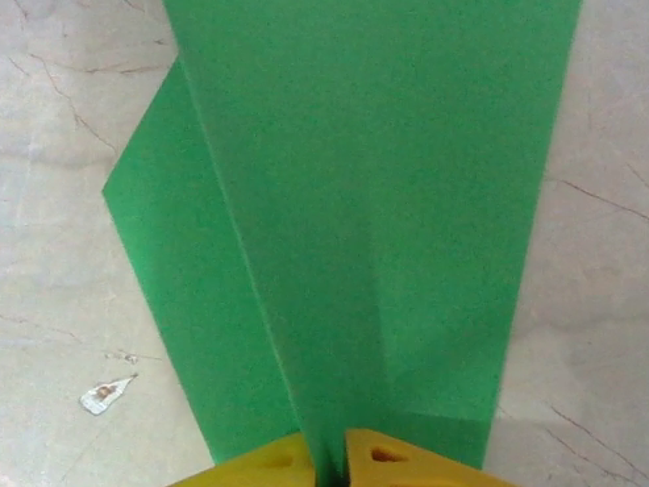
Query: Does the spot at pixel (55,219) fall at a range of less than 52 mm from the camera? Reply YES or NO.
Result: NO.
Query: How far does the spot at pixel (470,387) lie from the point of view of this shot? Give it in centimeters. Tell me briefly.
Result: The spot at pixel (470,387) has a depth from the camera of 10 cm.
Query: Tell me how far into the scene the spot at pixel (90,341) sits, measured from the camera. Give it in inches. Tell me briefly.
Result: From the viewpoint of this photo, the spot at pixel (90,341) is 4 in away.
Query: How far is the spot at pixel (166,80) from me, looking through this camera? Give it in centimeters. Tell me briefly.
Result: Looking through the camera, the spot at pixel (166,80) is about 13 cm away.
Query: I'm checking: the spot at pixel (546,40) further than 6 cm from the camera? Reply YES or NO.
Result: YES.
